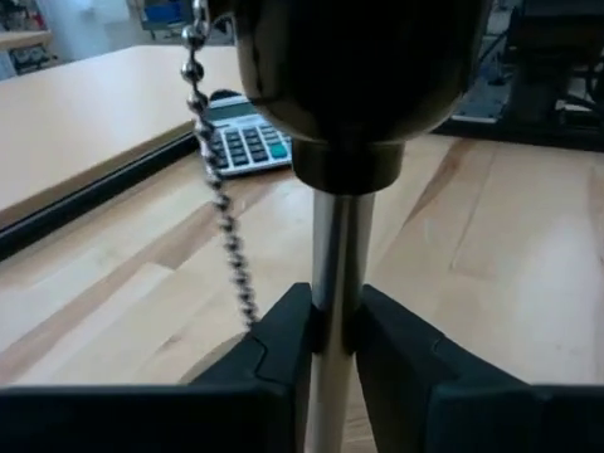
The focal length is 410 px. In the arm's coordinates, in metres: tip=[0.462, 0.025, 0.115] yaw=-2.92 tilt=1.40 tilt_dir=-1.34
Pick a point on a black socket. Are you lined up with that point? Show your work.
Black socket: at (363, 63)
Spot straight below the gripper: below the image
Gap right in the image ≈ 0.003 m
Gap up in the image ≈ -0.022 m (measured in the arm's xy plane; from this camera angle, the point appears above the landing spot)
Image right, in the arm's axes = (cos(yaw), sin(yaw)) = (cos(-2.92), sin(-2.92)) = (-0.976, -0.220)
Image up, in the arm's axes = (-sin(yaw), cos(yaw)) = (0.220, -0.976)
Move = gap right * image right + gap up * image up = 0.003 * (-0.976, -0.220) + (-0.022) * (0.220, -0.976) = (-0.008, 0.021) m
Target = tip + move = (0.462, 0.025) + (-0.008, 0.021) = (0.454, 0.046) m
Distance to move = sqrt((-0.008)^2 + 0.021^2) = 0.022 m
Lined up (within 0.02 m)? 0.022 >= 0.02, so no
